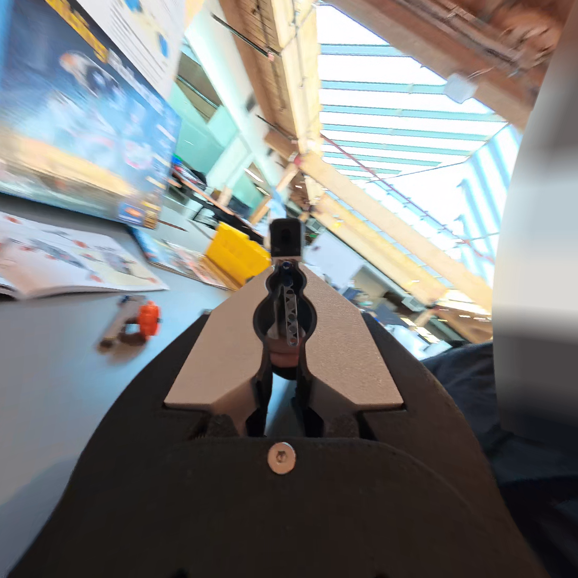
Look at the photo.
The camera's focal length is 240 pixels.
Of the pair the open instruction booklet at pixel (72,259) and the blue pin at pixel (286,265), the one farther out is the open instruction booklet.
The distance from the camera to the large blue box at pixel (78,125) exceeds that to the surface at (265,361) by 22.2 cm.
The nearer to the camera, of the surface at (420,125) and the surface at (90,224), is the surface at (90,224).
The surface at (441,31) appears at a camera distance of 201.5 cm.
